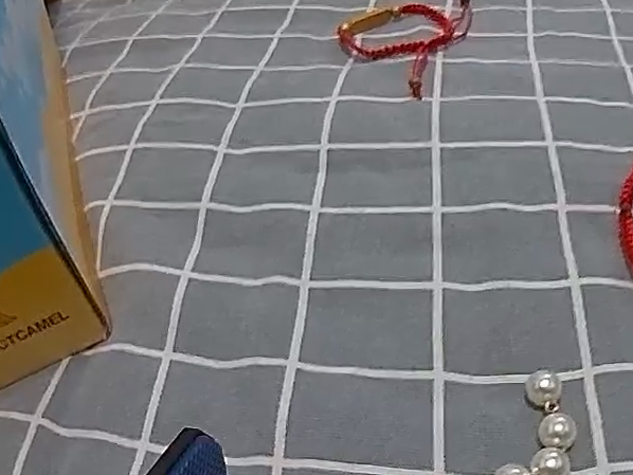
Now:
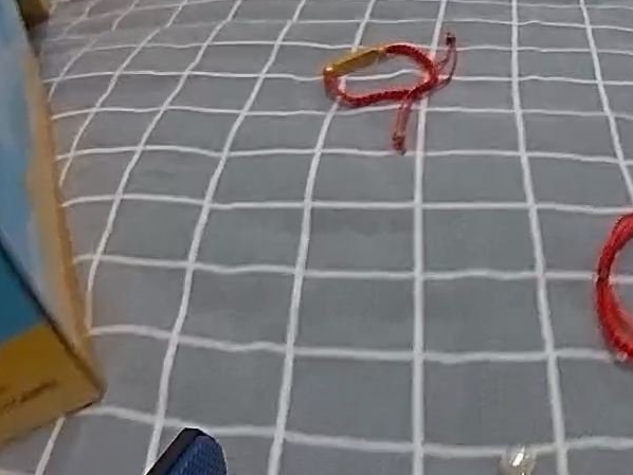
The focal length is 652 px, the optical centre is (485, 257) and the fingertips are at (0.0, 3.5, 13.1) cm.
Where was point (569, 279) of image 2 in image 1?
[591, 211]
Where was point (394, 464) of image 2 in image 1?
[413, 392]
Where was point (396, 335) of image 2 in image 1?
[414, 267]
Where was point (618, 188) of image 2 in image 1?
out of view
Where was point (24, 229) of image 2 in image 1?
[36, 156]
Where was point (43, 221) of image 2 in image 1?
[55, 162]
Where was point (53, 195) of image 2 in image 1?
[66, 148]
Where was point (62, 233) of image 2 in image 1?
[75, 183]
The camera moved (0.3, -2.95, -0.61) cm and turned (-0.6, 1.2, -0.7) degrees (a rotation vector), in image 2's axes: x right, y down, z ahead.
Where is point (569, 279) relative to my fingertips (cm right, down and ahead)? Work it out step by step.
Same point in image 1: (591, 211)
Lens distortion: small
Corrected for the turn = (591, 211) rotated by (0.6, -1.2, 0.7) degrees = (578, 206)
Shift in y = 206 − 279 = -73 px
Pixels from centre = 206 − 257 = -51 px
Depth = (focal length × move down − pixels from centre × move ahead) / shift = (652 × (-2.95) − (-51) × (-0.61)) / (-73) = (-1923.4 − 31.11) / (-73) = -1954.51 / (-73) = 26.8 cm
Right of the camera = (x − centre x) × depth / focal length = (569 − 485) × 26.8 / 652 = 3.5 cm
Down from the camera = (y − centre y) × depth / focal length = (279 − 257) × 26.8 / 652 = 0.9 cm
Offset = (right, down, depth) − fingertips = (3.5, 0.9, 26.8) − (0.0, 3.5, 13.1) = (3.5, -2.6, 13.7) cm
Is that point where the fingertips would close? no
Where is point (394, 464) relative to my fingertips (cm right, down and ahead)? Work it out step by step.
Same point in image 1: (413, 392)
Lens distortion: too large to triangulate
Estimated depth ≈ 21.2 cm
Right of the camera ≈ -3.1 cm
Down from the camera ≈ 7.1 cm
Offset = (right, down, depth) − fingertips = (-3.1, 7.1, 21.2) − (0.0, 3.5, 13.1) = (-3.1, 3.6, 8.1) cm
Is that point where the fingertips would close? no
